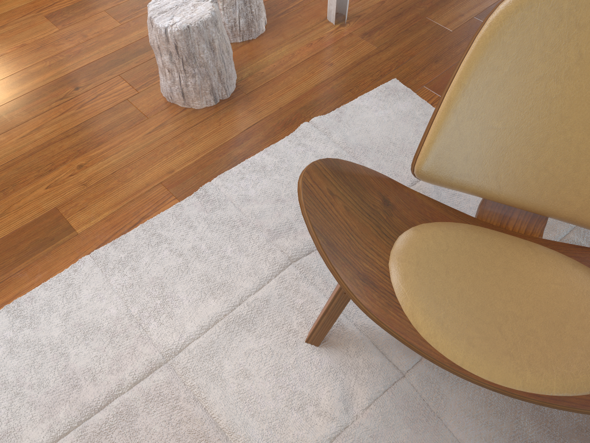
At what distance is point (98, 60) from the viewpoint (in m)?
2.07

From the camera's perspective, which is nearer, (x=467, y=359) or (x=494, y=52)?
(x=467, y=359)

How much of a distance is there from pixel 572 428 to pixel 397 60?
1.46 meters

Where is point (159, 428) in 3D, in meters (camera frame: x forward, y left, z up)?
(1.24, 0.33, -0.50)

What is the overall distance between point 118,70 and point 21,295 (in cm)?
100

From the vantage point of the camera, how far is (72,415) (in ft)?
4.04

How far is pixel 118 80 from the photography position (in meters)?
2.00

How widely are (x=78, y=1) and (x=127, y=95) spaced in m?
0.73

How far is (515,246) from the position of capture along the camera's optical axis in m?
1.23

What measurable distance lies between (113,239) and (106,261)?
9 centimetres

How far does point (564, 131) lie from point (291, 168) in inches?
33.1

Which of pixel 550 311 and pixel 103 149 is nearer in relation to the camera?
pixel 550 311

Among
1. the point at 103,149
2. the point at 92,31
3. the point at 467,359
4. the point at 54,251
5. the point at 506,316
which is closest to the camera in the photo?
the point at 467,359

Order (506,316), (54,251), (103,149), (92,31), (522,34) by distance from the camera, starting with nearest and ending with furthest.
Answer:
1. (506,316)
2. (522,34)
3. (54,251)
4. (103,149)
5. (92,31)

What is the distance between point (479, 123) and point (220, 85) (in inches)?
40.4

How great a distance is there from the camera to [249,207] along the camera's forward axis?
5.33 ft

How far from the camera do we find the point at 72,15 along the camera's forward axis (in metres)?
2.26

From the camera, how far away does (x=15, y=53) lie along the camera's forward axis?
82.4 inches

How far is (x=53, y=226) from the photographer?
62.5 inches

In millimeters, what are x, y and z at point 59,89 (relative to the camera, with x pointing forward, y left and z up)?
(1964, 905, 506)

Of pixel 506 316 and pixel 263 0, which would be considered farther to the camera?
pixel 263 0

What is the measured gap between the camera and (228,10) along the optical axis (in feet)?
6.67

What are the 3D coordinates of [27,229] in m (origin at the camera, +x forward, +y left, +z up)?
(1.58, 0.83, -0.03)
